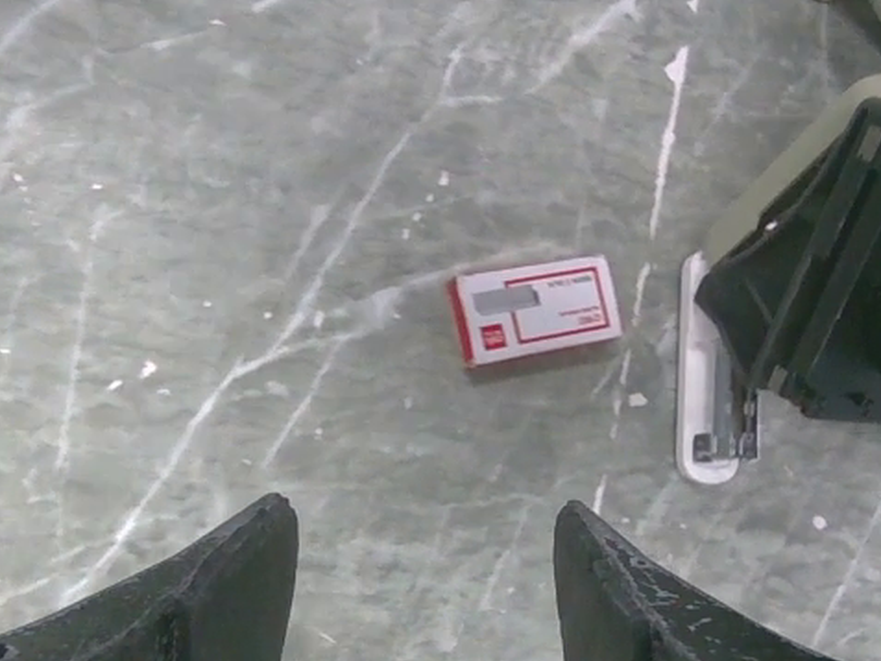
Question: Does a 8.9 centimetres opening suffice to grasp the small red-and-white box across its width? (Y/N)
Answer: Y

